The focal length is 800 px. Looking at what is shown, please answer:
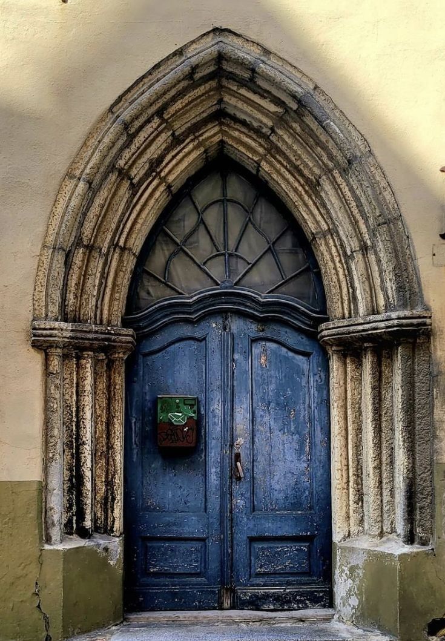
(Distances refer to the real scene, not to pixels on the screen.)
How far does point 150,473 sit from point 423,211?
2.40 meters

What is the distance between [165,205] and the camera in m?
5.34

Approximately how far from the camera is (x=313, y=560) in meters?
5.21

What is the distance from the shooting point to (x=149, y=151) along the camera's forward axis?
511 centimetres

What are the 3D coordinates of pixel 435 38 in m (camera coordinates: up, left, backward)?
(1.76, -1.33, -4.99)

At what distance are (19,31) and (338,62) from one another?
1.99 meters

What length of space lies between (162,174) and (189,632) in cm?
287

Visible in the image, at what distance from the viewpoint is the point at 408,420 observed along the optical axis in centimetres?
480

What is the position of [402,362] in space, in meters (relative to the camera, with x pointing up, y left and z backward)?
(-0.25, -1.09, -4.82)

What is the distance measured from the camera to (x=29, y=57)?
16.2ft

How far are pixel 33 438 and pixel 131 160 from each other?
1.82 metres

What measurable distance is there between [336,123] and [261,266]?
3.49 ft

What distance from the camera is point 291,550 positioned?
205 inches

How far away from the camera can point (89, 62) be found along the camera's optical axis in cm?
496

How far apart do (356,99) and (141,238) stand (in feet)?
5.33

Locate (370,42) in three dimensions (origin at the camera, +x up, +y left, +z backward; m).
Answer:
(1.74, -0.92, -5.00)

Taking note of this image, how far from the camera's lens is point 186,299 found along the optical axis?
5262 mm

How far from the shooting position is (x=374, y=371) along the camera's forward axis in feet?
16.2
